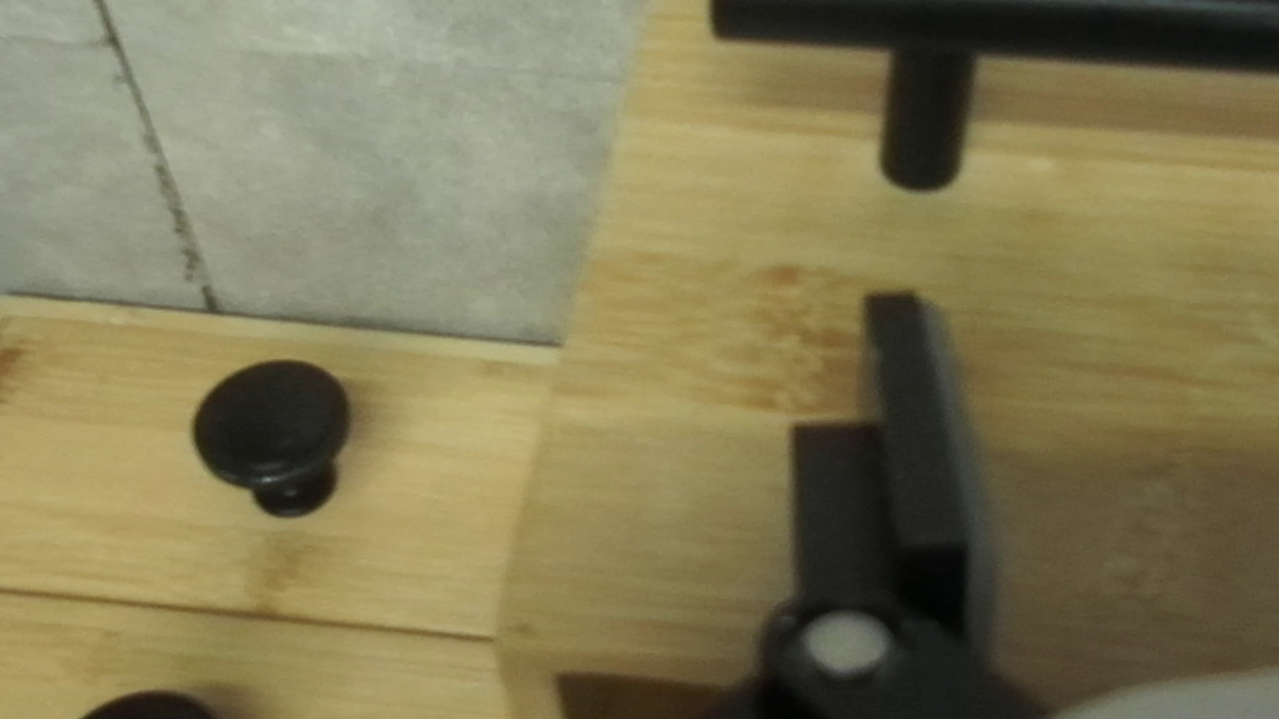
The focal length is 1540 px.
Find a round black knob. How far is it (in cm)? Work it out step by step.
Location: (267, 418)
Opposite edges: (240, 486), (321, 369)
Apparent size = √((321 − 240)² + (486 − 369)²) = 142 px
True size ≈ 3.0 cm
Distance from the camera = focal length × true size / apparent size = 1540 × 3.0 / 142 = 32.5 cm
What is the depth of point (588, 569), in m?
0.147
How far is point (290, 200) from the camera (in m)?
0.341
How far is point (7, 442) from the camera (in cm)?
32.9
